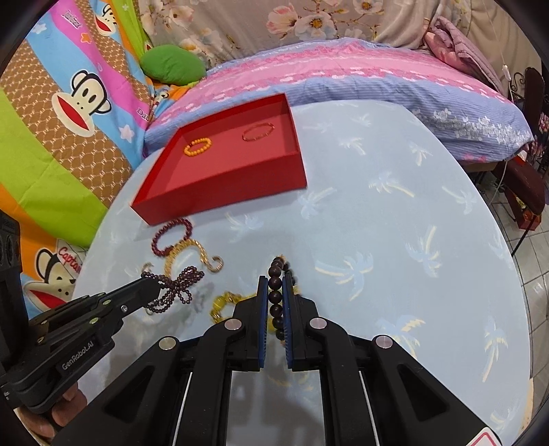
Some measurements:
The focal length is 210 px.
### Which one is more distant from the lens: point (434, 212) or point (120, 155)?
Point (120, 155).

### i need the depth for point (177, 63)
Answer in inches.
26.5 inches.

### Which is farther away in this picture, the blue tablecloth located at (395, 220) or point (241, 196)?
Point (241, 196).

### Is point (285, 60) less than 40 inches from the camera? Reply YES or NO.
YES.

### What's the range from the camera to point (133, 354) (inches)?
6.7 inches.

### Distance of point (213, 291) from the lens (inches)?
7.8 inches.

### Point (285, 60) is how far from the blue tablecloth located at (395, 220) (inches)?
32.9 inches.

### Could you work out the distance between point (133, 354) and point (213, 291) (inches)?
5.2 inches.

